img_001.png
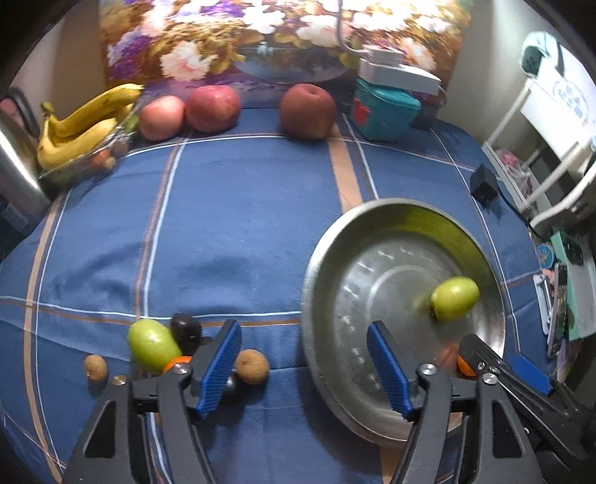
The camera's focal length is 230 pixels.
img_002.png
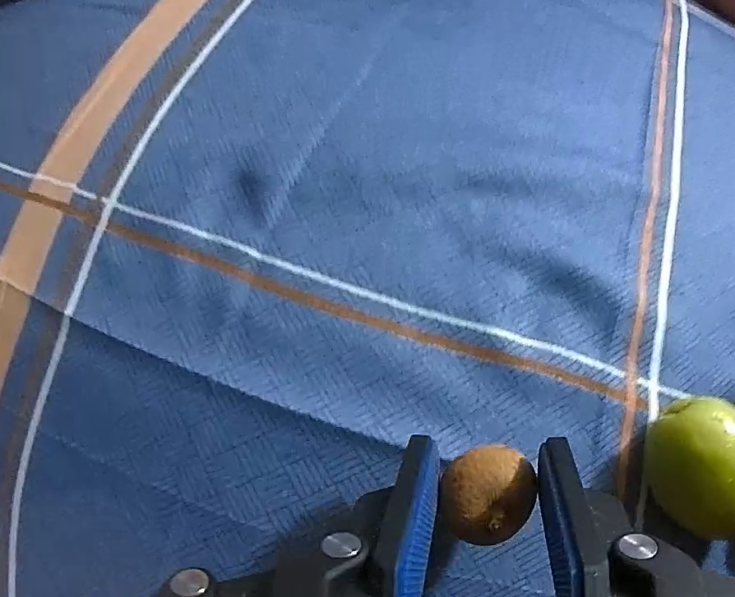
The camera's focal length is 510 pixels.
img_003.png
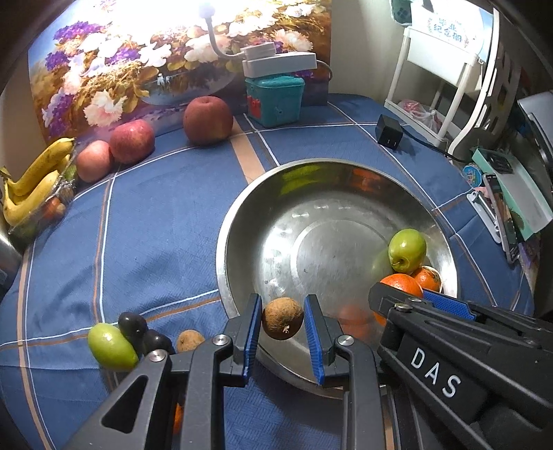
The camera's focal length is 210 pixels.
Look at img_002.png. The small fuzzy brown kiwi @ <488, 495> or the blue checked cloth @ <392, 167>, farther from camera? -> The blue checked cloth.
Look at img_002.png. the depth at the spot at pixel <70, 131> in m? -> 0.17 m.
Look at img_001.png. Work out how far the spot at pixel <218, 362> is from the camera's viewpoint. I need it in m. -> 0.08 m.
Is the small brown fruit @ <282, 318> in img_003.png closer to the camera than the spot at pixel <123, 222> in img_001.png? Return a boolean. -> True
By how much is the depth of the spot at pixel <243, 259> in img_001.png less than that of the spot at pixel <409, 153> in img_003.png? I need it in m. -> 0.12 m.
